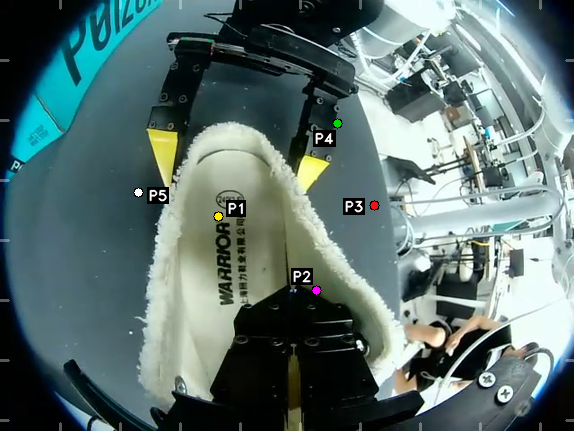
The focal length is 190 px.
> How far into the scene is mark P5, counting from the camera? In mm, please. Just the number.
104
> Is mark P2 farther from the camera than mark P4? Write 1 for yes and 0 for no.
0
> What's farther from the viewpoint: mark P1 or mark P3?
mark P3
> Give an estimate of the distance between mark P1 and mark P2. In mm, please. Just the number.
71
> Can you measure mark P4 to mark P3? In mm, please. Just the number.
100
